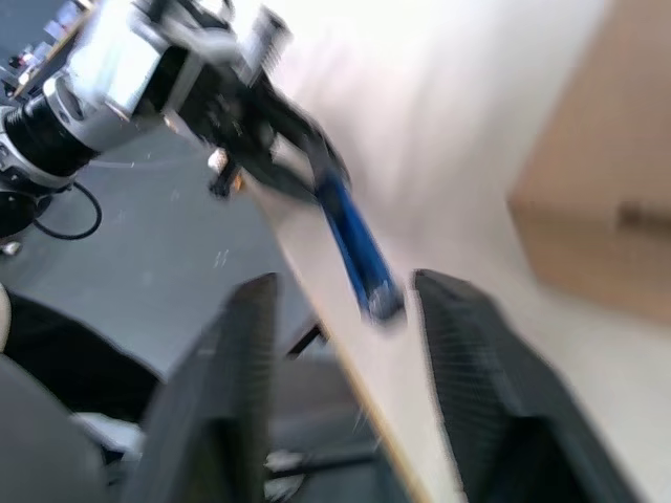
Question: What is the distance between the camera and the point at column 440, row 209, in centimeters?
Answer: approx. 21.0 cm

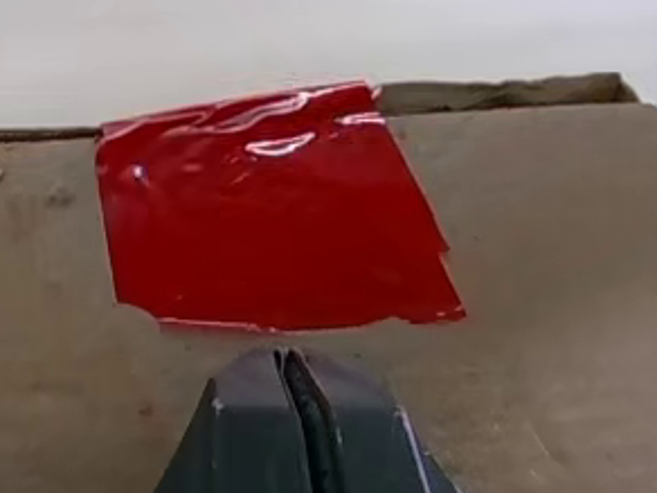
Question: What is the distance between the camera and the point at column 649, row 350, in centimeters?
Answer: approx. 11.7 cm

